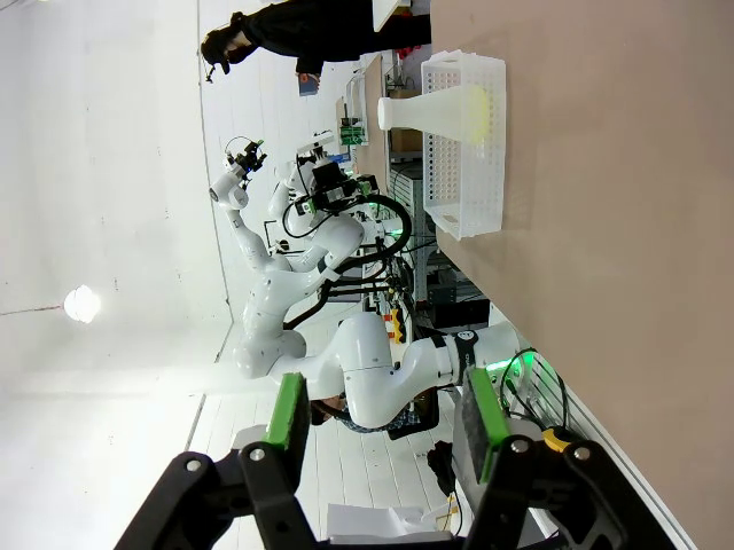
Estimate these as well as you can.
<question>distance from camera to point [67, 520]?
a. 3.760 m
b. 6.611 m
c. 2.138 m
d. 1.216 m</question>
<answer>c</answer>
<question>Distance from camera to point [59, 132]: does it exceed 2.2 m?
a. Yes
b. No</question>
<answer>a</answer>
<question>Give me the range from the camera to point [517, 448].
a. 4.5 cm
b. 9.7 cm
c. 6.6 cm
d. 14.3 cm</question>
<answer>b</answer>
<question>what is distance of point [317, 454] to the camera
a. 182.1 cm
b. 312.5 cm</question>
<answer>b</answer>
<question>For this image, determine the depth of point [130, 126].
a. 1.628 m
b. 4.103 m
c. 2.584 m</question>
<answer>b</answer>
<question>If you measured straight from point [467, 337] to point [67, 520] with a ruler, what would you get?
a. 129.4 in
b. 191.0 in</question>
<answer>a</answer>
